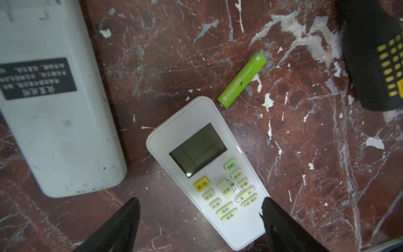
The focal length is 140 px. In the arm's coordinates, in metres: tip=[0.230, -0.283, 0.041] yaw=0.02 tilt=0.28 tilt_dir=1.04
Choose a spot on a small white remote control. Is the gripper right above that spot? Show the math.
Small white remote control: at (209, 174)
Spot straight below the gripper: (196, 192)
Gap right in the image ~ 0.011 m
Gap up in the image ~ 0.012 m
Image right, in the arm's axes = (cos(yaw), sin(yaw)) = (cos(0.02), sin(0.02)) = (1.000, 0.020)
Image up, in the arm's axes = (-sin(yaw), cos(yaw)) = (-0.020, 1.000)
Move = gap right * image right + gap up * image up = 0.011 * (1.000, 0.020) + 0.012 * (-0.020, 1.000) = (0.011, 0.012) m
Goal = tip + move = (0.230, -0.283) + (0.011, 0.012) = (0.241, -0.271) m
Length of the move = sqrt(0.011**2 + 0.012**2) = 0.016 m
Lined up (within 0.02 m)? 0.016 < 0.02, so yes
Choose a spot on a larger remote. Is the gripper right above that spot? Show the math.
Larger remote: at (49, 98)
Spot straight below the gripper: (196, 192)
Gap right in the image ~ -0.083 m
Gap up in the image ~ 0.068 m
Image right, in the arm's axes = (cos(yaw), sin(yaw)) = (cos(0.02), sin(0.02)) = (1.000, 0.020)
Image up, in the arm's axes = (-sin(yaw), cos(yaw)) = (-0.020, 1.000)
Move = gap right * image right + gap up * image up = -0.083 * (1.000, 0.020) + 0.068 * (-0.020, 1.000) = (-0.084, 0.066) m
Goal = tip + move = (0.230, -0.283) + (-0.084, 0.066) = (0.146, -0.217) m
Length of the move = sqrt((-0.084)**2 + 0.066**2) = 0.107 m
Lined up (within 0.02 m)? 0.107 >= 0.02, so no
